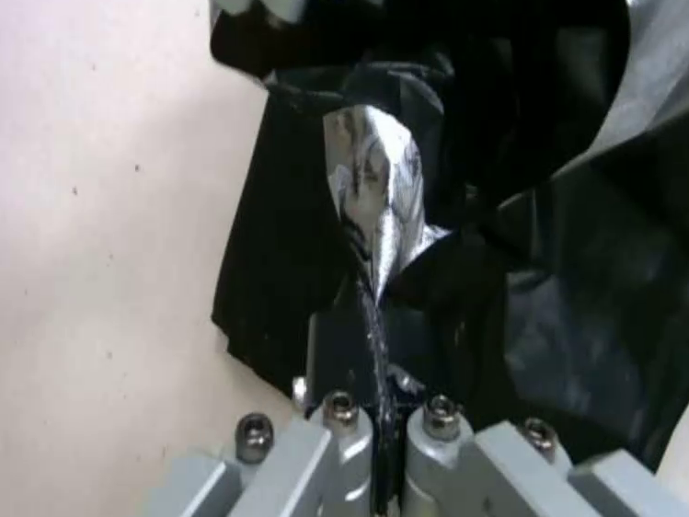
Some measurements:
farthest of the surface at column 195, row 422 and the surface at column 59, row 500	The surface at column 59, row 500
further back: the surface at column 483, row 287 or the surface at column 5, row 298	The surface at column 5, row 298
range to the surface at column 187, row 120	32 cm
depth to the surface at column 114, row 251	36 cm
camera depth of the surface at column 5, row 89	37 cm
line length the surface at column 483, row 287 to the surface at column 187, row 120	22 cm
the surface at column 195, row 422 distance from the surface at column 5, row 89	27 cm
